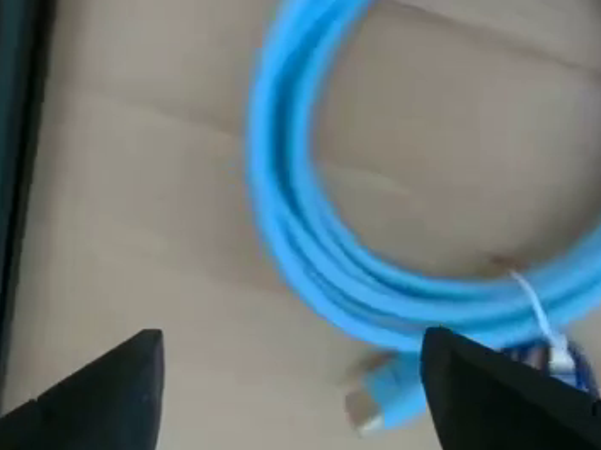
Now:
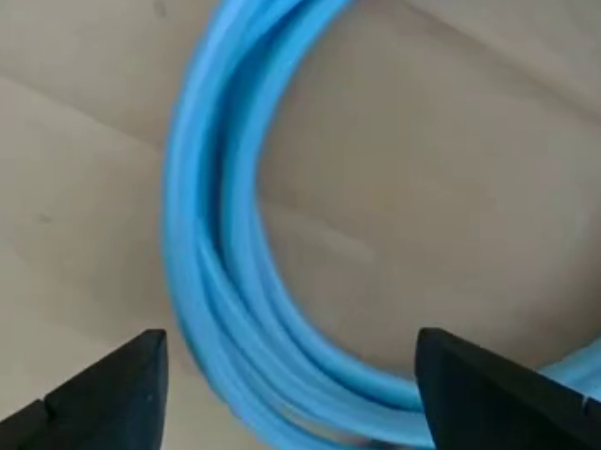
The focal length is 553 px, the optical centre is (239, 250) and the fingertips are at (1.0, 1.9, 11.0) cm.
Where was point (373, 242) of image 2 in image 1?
[404, 178]
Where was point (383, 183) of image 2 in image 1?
[406, 134]
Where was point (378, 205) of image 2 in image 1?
[404, 150]
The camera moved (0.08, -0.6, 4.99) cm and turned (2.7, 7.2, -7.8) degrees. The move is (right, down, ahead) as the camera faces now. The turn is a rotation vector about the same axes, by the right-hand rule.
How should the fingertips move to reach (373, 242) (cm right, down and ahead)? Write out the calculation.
Match in image 1: (404, 178)
Lens distortion: small
Without the rotation = (404, 178) rotated by (-2.7, -7.2, 7.8) degrees = (337, 224)
Shift in x = 337 - 373 = -36 px
Pixels from centre = 337 - 239 = 98 px
Depth = (focal length × move right - pixels from centre × move ahead) / shift = (553 × 0.08 - 98 × 4.99) / (-36) = (44.24 - 489.02) / (-36) = -444.78 / (-36) = 12.4 cm
Right of the camera = (x - centre x) × depth / focal length = (373 - 239) × 12.4 / 553 = 3.0 cm
Down from the camera = (y - centre y) × depth / focal length = (242 - 250) × 12.4 / 553 = -0.2 cm
From the fingertips = (right, down, depth) - fingertips = (3.0, -0.2, 12.4) - (1.0, 1.9, 11.0) = (2.0, -2.1, 1.4) cm
Between the fingers? no
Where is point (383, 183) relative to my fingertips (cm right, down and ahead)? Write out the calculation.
Match in image 1: (406, 134)
Lens distortion: small
Without the rotation = (406, 134) rotated by (-2.7, -7.2, 7.8) degrees = (344, 182)
Shift in x = 344 - 383 = -39 px
Pixels from centre = 344 - 239 = 105 px
Depth = (focal length × move right - pixels from centre × move ahead) / shift = (553 × 0.08 - 105 × 4.99) / (-39) = (44.24 - 523.95) / (-39) = -479.71 / (-39) = 12.3 cm
Right of the camera = (x - centre x) × depth / focal length = (383 - 239) × 12.3 / 553 = 3.2 cm
Down from the camera = (y - centre y) × depth / focal length = (183 - 250) × 12.3 / 553 = -1.5 cm
From the fingertips = (right, down, depth) - fingertips = (3.2, -1.5, 12.3) - (1.0, 1.9, 11.0) = (2.2, -3.4, 1.3) cm
Between the fingers? no
